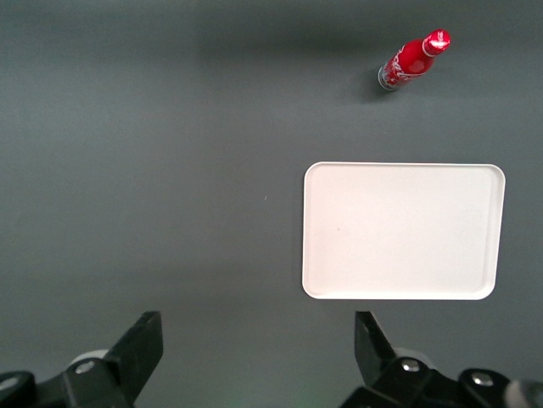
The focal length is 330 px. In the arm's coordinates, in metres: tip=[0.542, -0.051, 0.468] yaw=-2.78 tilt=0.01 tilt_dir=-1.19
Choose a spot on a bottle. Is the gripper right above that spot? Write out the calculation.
Bottle: pixel (411, 61)
Where the gripper would land: (271, 203)
Offset right in the image: about 0.206 m
Offset up in the image: about 0.215 m
Image right, in the arm's axes = (cos(yaw), sin(yaw)) = (cos(-2.78), sin(-2.78)) = (-0.935, -0.354)
Image up, in the arm's axes = (-sin(yaw), cos(yaw)) = (0.354, -0.935)
Move = offset right * image right + offset up * image up = 0.206 * (-0.935, -0.354) + 0.215 * (0.354, -0.935) = (-0.117, -0.274) m
Goal = tip + move = (0.542, -0.051) + (-0.117, -0.274) = (0.425, -0.325) m
Distance to move = sqrt((-0.117)^2 + (-0.274)^2) = 0.298 m
Lined up (within 0.02 m)? 0.298 >= 0.02, so no
